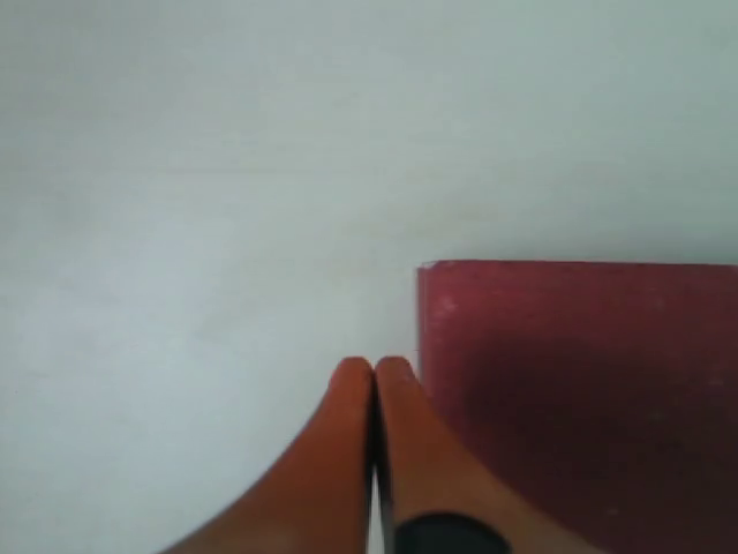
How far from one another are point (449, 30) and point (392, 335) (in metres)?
0.129

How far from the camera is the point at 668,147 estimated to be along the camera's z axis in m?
0.233

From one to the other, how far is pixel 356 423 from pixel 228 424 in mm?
145

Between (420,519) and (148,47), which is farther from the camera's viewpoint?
(148,47)

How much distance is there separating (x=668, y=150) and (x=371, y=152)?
12.1 cm

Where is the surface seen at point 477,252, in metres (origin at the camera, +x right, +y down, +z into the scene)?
(0.044, 0.000, 0.227)

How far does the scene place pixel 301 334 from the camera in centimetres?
22.3

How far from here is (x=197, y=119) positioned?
233 millimetres

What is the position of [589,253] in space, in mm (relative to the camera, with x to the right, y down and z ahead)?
(89, 1, 228)

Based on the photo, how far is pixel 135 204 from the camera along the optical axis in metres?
0.229

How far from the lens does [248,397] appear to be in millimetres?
220

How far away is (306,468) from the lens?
77mm

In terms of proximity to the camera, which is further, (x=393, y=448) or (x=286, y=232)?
(x=286, y=232)

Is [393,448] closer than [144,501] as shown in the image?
Yes

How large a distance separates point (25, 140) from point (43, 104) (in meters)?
0.016

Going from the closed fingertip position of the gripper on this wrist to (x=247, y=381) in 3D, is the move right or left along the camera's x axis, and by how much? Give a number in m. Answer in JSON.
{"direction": "left", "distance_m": 0.048}

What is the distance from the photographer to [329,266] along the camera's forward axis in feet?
0.742

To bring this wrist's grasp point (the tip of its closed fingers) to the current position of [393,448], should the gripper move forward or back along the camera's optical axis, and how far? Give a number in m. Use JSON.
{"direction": "back", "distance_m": 0.038}

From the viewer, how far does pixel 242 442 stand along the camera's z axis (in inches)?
8.56

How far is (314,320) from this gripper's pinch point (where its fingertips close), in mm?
106

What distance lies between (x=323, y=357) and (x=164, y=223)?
0.083 metres

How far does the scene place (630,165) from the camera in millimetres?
232

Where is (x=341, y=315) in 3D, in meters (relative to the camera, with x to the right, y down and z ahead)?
(-0.010, 0.026, 0.224)

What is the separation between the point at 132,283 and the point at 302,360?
74 millimetres

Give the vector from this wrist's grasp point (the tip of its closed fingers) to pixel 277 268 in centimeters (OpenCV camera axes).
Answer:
(-3.8, -2.5, 10.6)
